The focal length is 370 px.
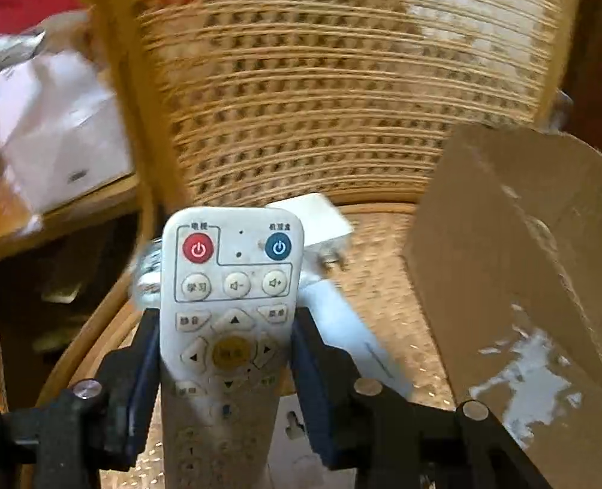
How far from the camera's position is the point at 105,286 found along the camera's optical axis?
41.8 centimetres

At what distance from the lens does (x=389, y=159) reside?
0.915 ft

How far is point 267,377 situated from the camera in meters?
0.114

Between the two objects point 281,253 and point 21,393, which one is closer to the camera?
point 281,253

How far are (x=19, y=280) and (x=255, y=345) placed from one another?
0.428 m

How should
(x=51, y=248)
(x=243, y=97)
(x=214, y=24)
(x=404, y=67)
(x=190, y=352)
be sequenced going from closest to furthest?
1. (x=190, y=352)
2. (x=214, y=24)
3. (x=243, y=97)
4. (x=404, y=67)
5. (x=51, y=248)

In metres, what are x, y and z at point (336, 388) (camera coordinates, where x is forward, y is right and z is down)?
(0.087, 0.010, 0.036)

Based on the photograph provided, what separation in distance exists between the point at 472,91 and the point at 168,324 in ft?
0.873

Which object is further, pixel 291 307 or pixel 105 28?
pixel 105 28

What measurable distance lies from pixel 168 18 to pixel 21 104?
14.8 cm

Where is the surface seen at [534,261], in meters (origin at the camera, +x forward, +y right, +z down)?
(0.141, 0.105, 0.009)

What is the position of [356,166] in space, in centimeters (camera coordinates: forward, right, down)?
(27.7, 4.3, -5.9)

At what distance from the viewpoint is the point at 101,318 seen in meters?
0.203

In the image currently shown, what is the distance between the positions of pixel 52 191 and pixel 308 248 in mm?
199

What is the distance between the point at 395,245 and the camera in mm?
279

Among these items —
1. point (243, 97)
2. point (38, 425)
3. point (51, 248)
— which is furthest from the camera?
point (51, 248)

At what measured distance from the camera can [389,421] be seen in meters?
0.074

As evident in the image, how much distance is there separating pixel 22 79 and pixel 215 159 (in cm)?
20.2

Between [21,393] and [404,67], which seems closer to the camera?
[404,67]

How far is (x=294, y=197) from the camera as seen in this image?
0.893ft

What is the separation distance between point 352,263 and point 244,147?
0.360 feet

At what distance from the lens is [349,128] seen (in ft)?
0.818

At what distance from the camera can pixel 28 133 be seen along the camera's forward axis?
0.195 meters
